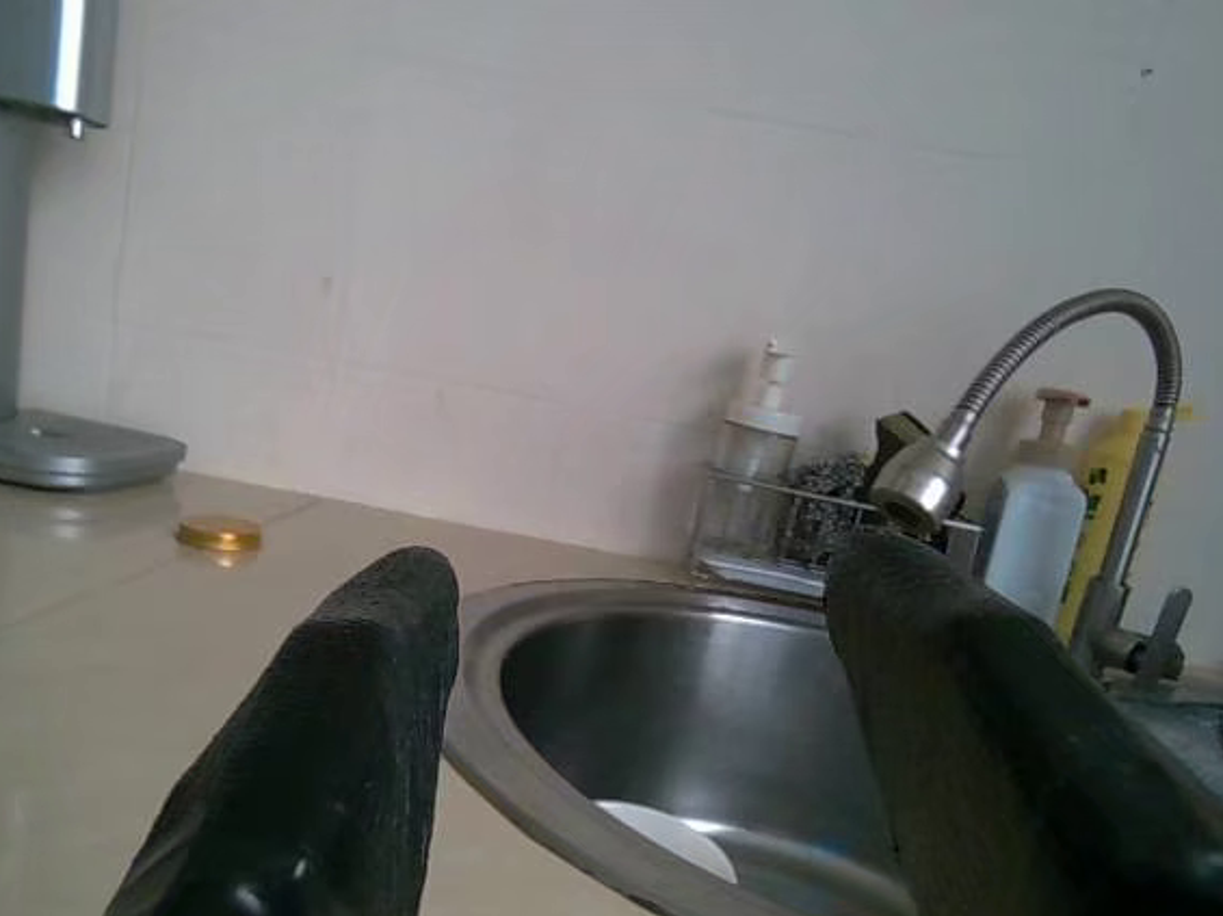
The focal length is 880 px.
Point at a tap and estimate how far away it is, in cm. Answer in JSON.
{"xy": [918, 488], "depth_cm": 47.7}
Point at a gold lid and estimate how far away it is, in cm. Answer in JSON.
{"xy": [215, 531], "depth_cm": 53.8}
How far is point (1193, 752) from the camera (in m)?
0.515
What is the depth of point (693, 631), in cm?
61.2
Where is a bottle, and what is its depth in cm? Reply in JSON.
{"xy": [1033, 518], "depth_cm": 64.6}
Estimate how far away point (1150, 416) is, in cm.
58.7
